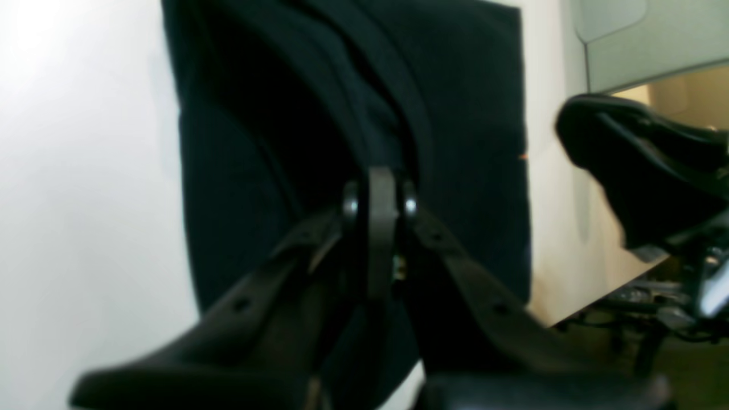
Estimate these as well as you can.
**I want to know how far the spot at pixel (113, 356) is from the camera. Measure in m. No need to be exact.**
About 0.11 m.

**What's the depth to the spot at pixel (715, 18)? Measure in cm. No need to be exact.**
About 41 cm.

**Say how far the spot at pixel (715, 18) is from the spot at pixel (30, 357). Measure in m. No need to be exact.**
About 0.74 m.

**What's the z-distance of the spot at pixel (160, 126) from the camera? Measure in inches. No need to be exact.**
About 5 in.

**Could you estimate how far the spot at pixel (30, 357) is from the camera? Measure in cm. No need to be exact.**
About 10 cm.

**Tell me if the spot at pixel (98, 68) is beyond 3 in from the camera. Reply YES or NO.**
YES.

